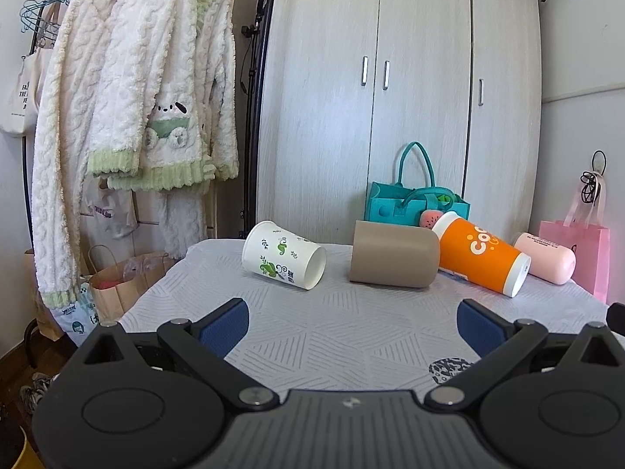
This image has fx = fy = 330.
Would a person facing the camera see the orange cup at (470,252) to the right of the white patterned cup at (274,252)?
No.
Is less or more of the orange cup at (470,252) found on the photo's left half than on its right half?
Less.
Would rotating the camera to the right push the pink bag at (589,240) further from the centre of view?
No.
